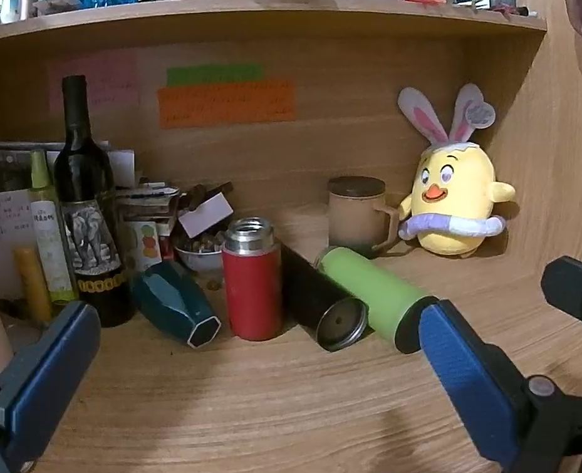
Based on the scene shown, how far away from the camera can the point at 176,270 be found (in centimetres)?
42.2

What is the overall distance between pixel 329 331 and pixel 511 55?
1.590 ft

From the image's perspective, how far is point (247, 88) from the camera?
21.72 inches

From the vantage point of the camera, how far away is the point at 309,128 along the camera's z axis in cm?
59.5

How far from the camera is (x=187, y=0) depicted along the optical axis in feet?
0.991

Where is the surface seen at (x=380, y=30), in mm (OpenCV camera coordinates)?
(133, -288, 480)

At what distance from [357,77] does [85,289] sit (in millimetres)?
508

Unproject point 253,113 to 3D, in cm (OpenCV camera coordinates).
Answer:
(-5.7, -18.9, 56.8)

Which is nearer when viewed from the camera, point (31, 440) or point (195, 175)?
point (31, 440)

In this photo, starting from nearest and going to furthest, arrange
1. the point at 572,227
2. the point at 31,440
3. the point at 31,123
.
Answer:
the point at 31,440 < the point at 572,227 < the point at 31,123

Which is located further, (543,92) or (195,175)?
(195,175)

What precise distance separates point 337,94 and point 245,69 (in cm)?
15.3

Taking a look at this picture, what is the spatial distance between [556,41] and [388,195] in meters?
0.392

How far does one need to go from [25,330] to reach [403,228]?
1.869ft

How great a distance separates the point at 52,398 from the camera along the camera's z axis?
73 millimetres

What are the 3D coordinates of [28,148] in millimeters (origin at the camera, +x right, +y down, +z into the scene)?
(-314, -99, 374)

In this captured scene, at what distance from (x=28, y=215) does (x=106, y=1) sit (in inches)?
10.65

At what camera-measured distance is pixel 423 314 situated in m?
0.113

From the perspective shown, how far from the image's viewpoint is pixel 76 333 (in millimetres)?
89

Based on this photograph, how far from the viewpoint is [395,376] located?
35.5cm

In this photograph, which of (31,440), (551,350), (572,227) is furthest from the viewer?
(572,227)

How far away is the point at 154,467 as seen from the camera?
250 millimetres

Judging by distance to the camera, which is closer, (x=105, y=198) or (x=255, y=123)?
(x=105, y=198)
